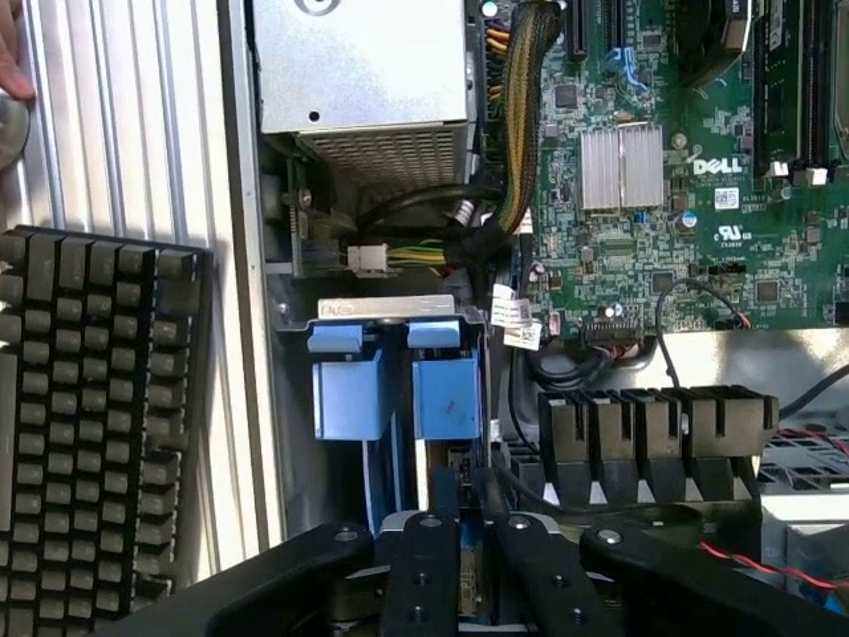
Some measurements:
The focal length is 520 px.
The finned silver heatsink at (620, 158) measures 44 mm across.
From the viewpoint of this photo, the finned silver heatsink at (620, 158) is 286 mm away.
The z-distance from the camera to the black keyboard is 312 mm.
